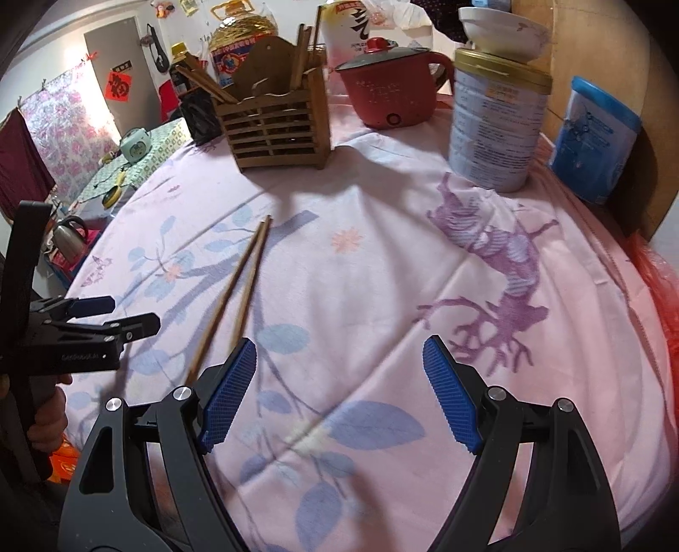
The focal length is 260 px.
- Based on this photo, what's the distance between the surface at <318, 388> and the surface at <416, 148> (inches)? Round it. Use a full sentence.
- As the crow flies, the surface at <318, 388> to the surface at <416, 148> is 14 in.
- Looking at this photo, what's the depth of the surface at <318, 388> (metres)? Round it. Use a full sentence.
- Seen from the camera, the surface at <318, 388> lies at a depth of 0.17 m.
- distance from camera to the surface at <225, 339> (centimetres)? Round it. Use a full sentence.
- The z-distance from the camera to the surface at <225, 339> is 20 cm.
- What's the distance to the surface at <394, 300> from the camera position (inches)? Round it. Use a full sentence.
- The surface at <394, 300> sits 8 in from the camera.
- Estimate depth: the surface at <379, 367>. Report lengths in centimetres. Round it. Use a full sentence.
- Measured from the camera, the surface at <379, 367> is 18 cm away.
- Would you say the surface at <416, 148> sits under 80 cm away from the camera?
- Yes
